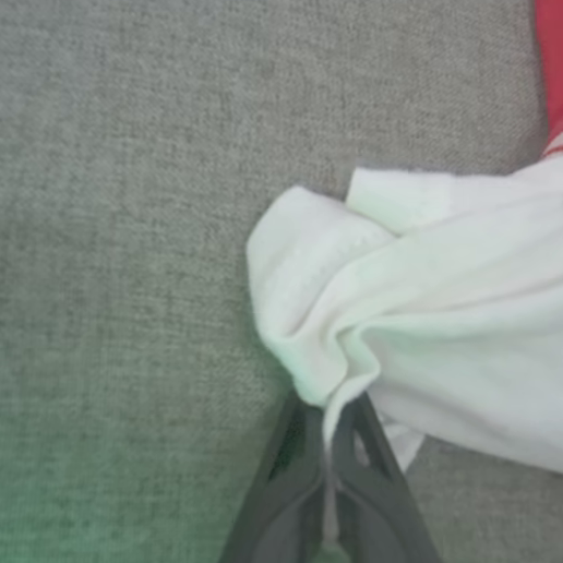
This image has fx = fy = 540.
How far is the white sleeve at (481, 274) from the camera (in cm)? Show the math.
True span ≈ 4.9 cm
Opposite edges: (473, 177), (497, 454)
Span in pixels = √((497 - 473)² + (454 - 177)²) = 278 px
Distance from the camera = focal length × true span / span in pixels = 540 × 4.9 / 278 = 9.5 cm
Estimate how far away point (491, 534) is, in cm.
9.9
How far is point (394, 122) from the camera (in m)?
0.117
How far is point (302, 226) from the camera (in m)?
0.092
